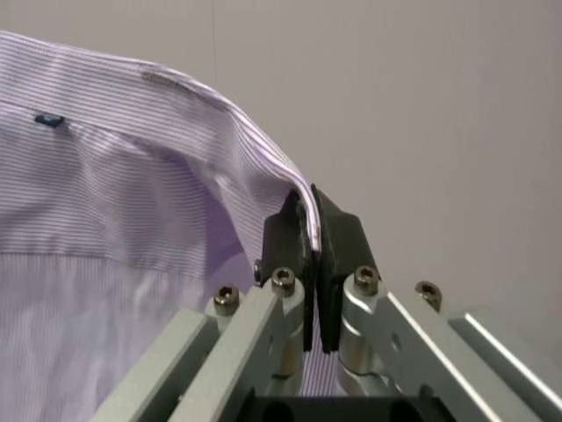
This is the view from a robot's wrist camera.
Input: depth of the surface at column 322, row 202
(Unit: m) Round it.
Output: 0.13 metres.
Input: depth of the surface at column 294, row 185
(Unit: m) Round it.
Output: 0.13 metres.
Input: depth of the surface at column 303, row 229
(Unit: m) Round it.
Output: 0.12 metres.
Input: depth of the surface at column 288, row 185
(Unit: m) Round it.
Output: 0.14 metres.
